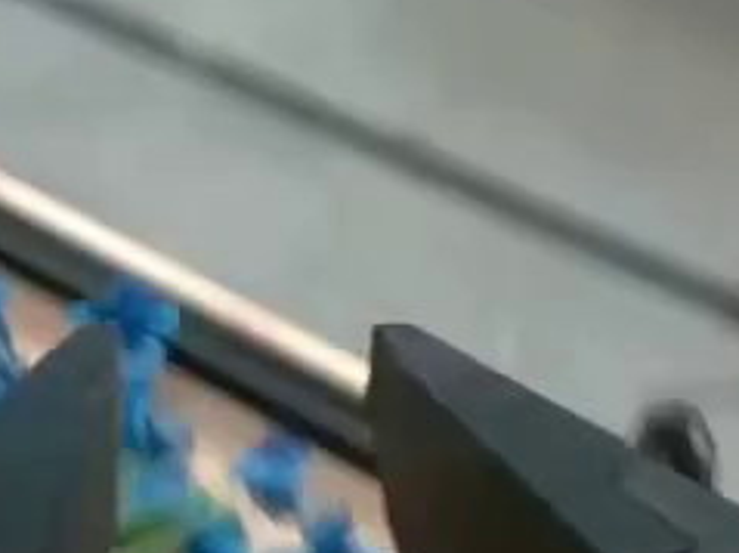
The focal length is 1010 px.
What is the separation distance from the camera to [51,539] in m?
0.063

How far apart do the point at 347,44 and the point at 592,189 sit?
1.752 ft

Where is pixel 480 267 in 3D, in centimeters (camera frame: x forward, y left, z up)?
(164.2, -16.5, 1.7)

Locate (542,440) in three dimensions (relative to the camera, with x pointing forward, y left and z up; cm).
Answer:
(8.3, -1.3, -1.2)

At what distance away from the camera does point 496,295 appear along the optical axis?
1609 millimetres

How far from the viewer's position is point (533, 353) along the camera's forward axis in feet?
5.092

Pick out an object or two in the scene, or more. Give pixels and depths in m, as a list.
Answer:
- blue spray (162, 480): 0.323 m

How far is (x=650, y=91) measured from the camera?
6.693ft

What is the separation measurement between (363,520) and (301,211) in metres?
1.313

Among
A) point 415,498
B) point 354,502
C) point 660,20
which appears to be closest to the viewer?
point 415,498

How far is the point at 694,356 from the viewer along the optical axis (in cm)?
161.4

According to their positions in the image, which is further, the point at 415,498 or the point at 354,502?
the point at 354,502

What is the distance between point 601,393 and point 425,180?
45.4 centimetres

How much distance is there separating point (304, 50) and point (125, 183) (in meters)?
0.509

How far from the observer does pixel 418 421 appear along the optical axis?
3.76 inches

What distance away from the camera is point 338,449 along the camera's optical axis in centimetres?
35.8

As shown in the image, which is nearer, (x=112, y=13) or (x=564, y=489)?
(x=564, y=489)

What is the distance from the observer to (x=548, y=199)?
1.777 m
